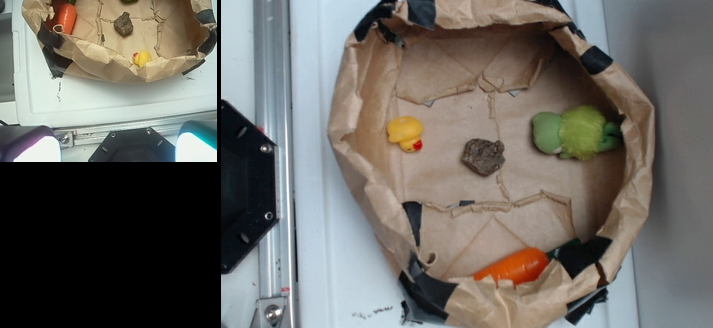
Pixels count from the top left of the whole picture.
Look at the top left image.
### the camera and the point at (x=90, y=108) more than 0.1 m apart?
yes

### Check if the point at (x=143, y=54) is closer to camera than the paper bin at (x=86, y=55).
no

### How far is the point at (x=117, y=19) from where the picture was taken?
0.290 m

